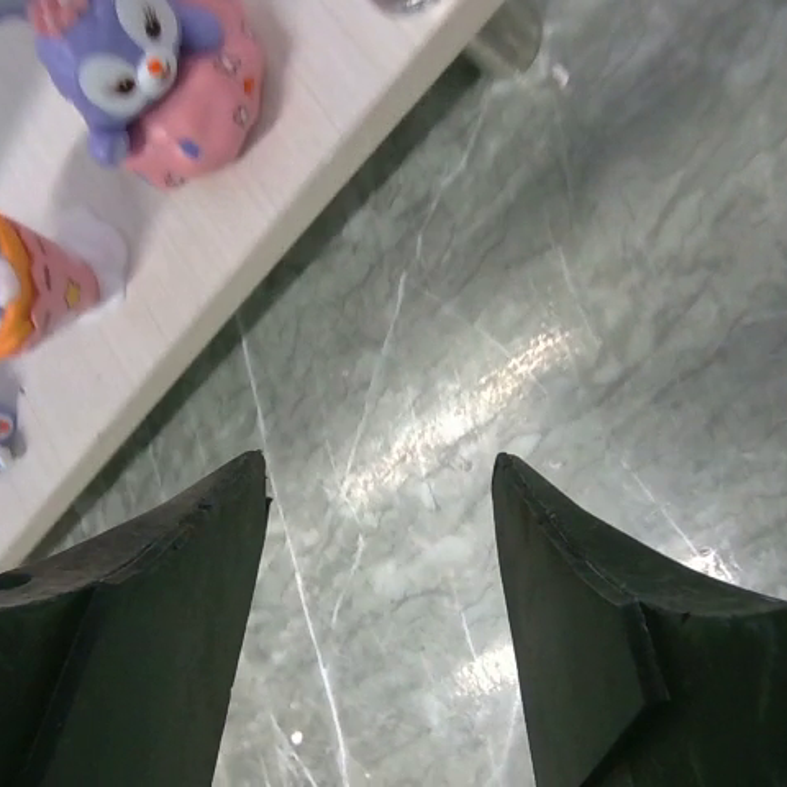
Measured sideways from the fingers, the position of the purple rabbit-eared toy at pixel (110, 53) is 6.1 cm to the left.
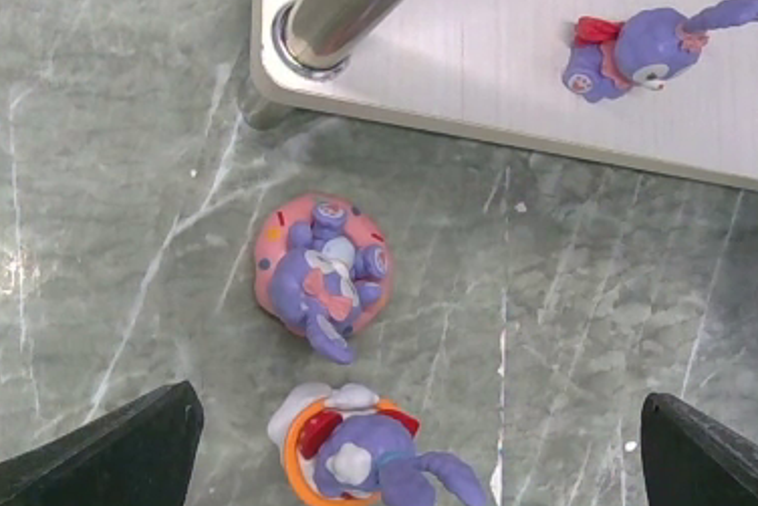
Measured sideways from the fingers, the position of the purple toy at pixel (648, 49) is 8.3 cm to the right.
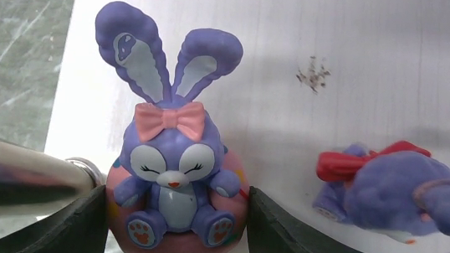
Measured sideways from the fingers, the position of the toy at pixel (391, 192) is 6.9 cm to the right.
